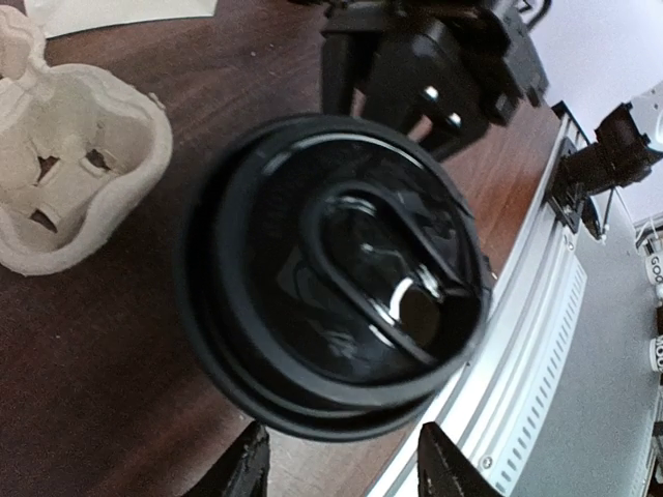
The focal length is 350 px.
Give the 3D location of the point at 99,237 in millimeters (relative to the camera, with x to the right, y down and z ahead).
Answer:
(-99, -9, 120)

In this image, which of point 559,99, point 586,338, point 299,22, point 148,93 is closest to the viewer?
point 148,93

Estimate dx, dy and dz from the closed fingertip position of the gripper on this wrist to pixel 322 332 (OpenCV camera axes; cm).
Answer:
(-0.5, -3.8, -2.2)

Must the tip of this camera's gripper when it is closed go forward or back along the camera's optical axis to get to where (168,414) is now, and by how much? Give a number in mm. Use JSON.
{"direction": "forward", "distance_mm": 57}

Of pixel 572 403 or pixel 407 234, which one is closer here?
pixel 407 234

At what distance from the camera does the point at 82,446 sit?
4.87 inches

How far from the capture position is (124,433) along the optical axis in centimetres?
13.7

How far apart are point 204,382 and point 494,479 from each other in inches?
9.05

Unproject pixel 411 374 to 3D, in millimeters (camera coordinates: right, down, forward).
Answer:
(16, 26, 74)

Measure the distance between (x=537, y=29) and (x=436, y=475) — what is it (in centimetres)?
70.4

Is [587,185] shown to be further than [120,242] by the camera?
Yes

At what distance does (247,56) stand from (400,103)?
181 mm

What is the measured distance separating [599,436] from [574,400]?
3.64 inches

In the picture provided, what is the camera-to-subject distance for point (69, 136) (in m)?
0.157

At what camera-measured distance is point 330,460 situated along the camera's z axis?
7.07 inches

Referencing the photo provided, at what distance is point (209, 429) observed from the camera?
0.157 meters

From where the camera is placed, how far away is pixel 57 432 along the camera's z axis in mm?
120

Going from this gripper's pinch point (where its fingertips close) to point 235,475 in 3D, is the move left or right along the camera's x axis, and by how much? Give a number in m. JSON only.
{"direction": "left", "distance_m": 0.024}

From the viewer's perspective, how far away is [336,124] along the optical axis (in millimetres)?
90

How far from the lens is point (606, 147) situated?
33.6 cm

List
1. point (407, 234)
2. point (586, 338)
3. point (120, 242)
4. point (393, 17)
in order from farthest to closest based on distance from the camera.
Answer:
point (586, 338) > point (120, 242) > point (393, 17) > point (407, 234)

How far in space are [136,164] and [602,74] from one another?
2.315ft

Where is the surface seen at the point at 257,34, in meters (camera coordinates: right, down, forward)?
(-0.070, -0.189, 0.247)

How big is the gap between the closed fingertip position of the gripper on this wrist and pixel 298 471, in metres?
0.104

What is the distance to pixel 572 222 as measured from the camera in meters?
0.377

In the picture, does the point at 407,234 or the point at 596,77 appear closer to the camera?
the point at 407,234

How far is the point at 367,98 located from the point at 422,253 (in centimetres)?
7.2
